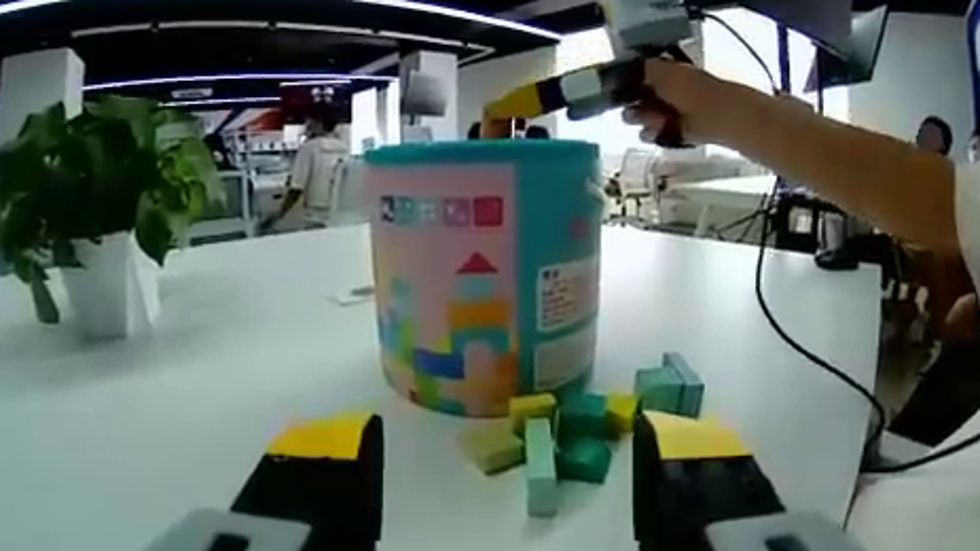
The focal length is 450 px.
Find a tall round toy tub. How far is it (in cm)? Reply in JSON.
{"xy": [483, 227], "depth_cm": 29.3}
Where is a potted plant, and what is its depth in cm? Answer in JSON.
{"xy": [117, 208], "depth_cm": 35.9}
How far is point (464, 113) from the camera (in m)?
6.549
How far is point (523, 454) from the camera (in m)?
0.265
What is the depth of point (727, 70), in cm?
436.9
